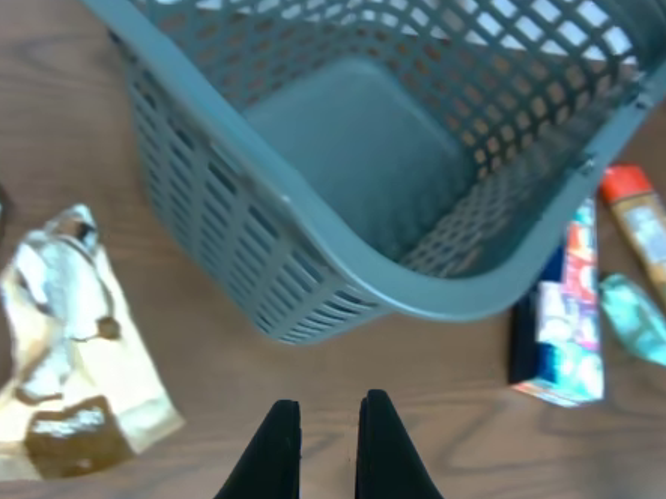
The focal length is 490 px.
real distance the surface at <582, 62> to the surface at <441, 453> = 40.1 cm.
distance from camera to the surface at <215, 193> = 29.7 cm.
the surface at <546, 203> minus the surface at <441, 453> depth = -21.1 cm.
